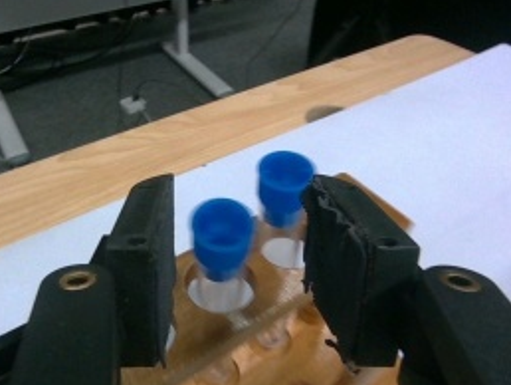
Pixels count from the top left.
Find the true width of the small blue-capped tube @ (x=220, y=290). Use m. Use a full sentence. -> The small blue-capped tube @ (x=220, y=290) has a width of 0.012 meters.
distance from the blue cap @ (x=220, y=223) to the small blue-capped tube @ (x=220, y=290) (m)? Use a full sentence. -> The distance separating the blue cap @ (x=220, y=223) and the small blue-capped tube @ (x=220, y=290) is roughly 0.023 meters.
